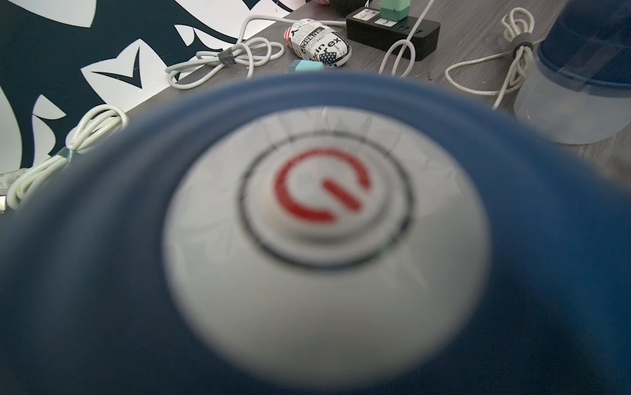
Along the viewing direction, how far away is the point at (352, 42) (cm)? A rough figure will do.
40 centimeters
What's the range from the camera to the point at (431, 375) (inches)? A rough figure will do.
3 inches
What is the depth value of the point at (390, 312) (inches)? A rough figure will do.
4 inches
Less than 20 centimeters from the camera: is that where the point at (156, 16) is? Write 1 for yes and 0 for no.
0
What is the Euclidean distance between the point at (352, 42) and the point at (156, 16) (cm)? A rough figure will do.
37 centimeters
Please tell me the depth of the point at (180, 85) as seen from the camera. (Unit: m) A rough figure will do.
0.41 meters
